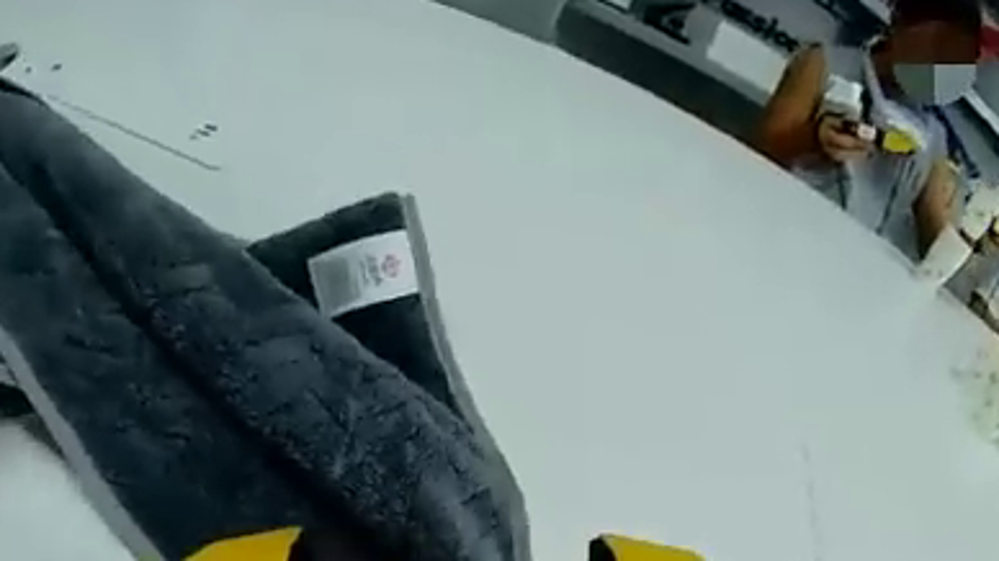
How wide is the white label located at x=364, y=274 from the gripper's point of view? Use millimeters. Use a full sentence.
In reality, the white label located at x=364, y=274 is 31 millimeters wide.
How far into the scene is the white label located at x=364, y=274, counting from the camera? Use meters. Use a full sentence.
In camera coordinates, the white label located at x=364, y=274 has a depth of 0.253 meters.
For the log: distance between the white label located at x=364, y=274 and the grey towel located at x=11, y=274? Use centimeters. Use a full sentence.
Measured in 3D, the distance from the white label located at x=364, y=274 to the grey towel located at x=11, y=274 is 16.8 centimeters.
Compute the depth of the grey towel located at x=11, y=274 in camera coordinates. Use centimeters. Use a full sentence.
The grey towel located at x=11, y=274 sits 17.9 centimeters from the camera.
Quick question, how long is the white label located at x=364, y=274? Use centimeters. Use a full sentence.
The length of the white label located at x=364, y=274 is about 5.0 centimeters.
